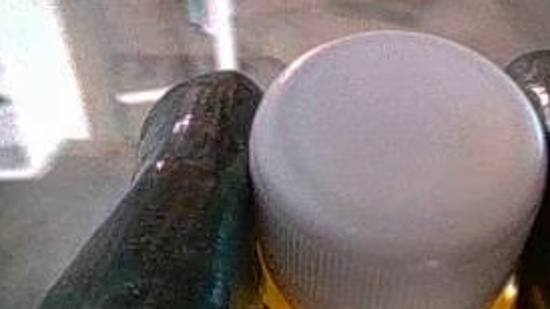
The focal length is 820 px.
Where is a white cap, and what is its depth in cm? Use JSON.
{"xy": [394, 147], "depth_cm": 7.6}
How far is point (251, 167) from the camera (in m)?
0.08
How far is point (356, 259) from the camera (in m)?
0.07
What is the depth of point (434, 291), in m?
0.07
